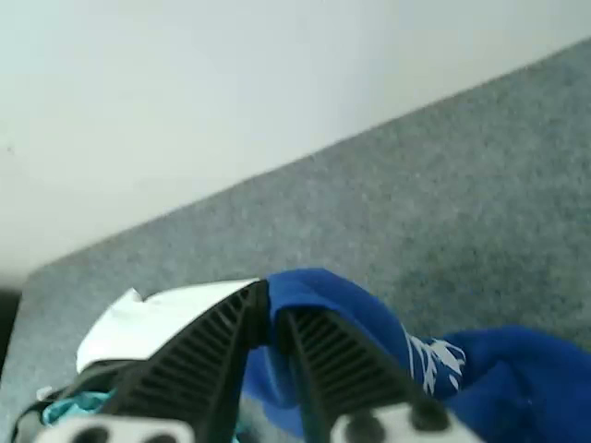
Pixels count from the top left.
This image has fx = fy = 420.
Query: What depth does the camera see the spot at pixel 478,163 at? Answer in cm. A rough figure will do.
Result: 45
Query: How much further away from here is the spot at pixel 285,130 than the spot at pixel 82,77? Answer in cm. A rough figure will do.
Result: 9
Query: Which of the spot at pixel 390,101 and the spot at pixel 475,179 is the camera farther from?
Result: spot at pixel 390,101
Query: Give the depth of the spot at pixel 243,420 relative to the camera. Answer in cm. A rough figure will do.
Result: 39
